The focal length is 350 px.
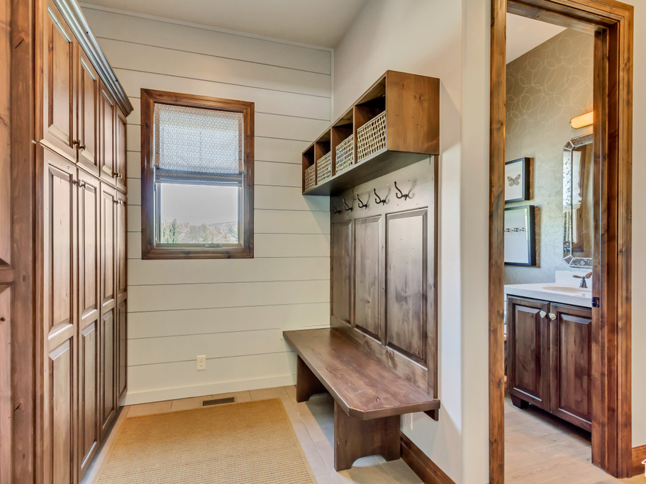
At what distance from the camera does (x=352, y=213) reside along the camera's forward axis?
270 centimetres

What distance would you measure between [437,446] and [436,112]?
1.67m

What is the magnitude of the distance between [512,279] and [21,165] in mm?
3649

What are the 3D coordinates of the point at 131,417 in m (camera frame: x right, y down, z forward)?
(-1.36, 1.24, 2.40)

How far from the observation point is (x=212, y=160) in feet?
9.34

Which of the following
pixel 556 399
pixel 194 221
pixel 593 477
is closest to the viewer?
pixel 593 477

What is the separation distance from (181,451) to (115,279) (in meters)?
1.15

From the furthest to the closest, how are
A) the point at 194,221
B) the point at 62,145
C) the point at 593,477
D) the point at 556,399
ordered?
the point at 194,221 → the point at 556,399 → the point at 593,477 → the point at 62,145

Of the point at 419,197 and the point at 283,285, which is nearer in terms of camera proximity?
the point at 419,197

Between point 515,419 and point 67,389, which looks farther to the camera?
point 515,419

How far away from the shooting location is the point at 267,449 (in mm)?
2067

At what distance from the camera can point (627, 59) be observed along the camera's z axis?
189cm

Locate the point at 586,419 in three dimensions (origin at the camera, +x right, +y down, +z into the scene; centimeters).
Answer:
(158, 107, 215)

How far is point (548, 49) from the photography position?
296cm

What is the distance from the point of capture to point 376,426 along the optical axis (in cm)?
198

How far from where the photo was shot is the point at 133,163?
2603 mm

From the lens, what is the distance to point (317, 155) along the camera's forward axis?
272 centimetres

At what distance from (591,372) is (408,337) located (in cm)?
114

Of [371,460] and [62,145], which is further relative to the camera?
[371,460]

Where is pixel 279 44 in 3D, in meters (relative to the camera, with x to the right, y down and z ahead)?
(-0.38, -1.71, 2.98)

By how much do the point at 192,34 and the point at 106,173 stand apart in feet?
4.86

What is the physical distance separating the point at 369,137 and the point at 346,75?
4.32 ft

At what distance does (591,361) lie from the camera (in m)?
2.12
